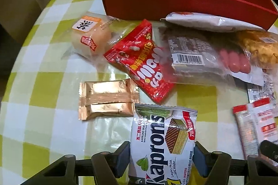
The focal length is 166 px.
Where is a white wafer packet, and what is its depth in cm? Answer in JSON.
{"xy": [162, 145], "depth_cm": 13.9}
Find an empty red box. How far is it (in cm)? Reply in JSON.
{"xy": [192, 4], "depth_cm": 20.8}
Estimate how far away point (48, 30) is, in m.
0.23
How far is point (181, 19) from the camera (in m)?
0.18
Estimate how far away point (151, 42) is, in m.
0.20
